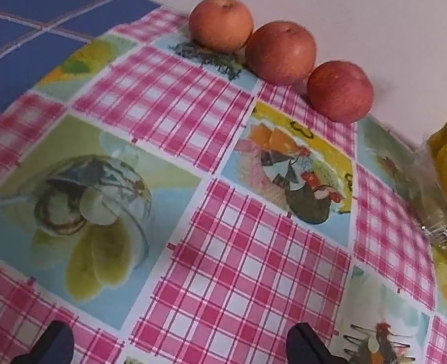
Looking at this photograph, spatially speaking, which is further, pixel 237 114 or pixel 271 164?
pixel 237 114

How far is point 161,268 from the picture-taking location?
16.4 cm

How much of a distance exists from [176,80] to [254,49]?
102 millimetres

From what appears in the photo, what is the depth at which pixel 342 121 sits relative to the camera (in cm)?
32.5

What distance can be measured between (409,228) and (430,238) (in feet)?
0.152

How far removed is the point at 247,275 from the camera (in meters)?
0.182

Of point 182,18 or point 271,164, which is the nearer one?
point 271,164

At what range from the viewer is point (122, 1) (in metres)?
0.357

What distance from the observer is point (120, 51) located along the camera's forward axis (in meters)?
0.266

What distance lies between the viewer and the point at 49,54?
0.243 m

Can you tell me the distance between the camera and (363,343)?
18.4 centimetres

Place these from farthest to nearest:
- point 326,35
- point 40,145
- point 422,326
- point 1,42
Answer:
1. point 326,35
2. point 1,42
3. point 422,326
4. point 40,145

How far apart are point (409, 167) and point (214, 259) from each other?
32.4 cm

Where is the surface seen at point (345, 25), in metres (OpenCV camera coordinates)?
(0.160, -0.206, 0.332)

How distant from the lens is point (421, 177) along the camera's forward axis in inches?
11.47

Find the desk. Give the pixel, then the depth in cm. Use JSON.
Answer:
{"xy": [236, 237], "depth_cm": 19.4}

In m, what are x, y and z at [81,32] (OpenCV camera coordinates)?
(-0.146, -0.174, 0.281)

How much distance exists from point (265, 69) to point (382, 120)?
0.672ft
